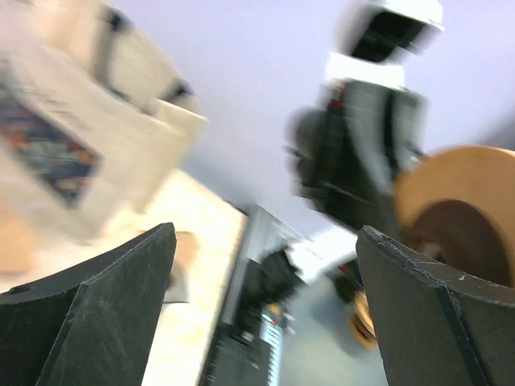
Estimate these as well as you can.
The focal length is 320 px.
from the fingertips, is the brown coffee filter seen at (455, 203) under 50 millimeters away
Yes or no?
no

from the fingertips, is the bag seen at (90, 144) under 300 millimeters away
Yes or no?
no

